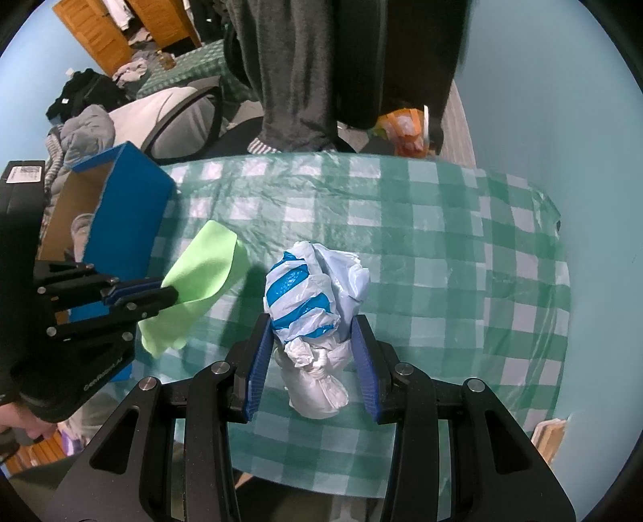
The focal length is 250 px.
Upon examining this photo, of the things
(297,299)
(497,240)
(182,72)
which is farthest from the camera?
(182,72)

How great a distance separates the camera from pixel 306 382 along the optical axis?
111mm

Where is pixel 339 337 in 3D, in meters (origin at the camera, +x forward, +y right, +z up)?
(0.117, 0.014, -0.038)

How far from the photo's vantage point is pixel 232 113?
1326 mm

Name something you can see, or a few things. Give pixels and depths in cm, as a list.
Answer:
- knotted plastic bag [314, 317]: 10.8 cm
- checked tablecloth [462, 249]: 22.6 cm

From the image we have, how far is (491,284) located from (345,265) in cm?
19.0

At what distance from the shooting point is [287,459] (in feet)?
0.650

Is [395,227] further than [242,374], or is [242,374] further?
[395,227]

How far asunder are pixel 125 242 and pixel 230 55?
538 millimetres

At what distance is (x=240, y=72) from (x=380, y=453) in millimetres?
800

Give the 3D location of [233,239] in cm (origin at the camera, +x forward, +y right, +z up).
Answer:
(20.2, -6.5, 1.7)

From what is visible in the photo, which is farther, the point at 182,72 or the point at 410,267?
the point at 182,72

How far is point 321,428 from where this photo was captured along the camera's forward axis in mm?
204

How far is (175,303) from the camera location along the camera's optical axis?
0.568ft

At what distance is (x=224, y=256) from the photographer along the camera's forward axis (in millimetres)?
191

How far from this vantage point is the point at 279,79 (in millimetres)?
457

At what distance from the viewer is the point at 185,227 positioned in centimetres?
29.9

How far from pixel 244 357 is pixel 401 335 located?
0.176 m
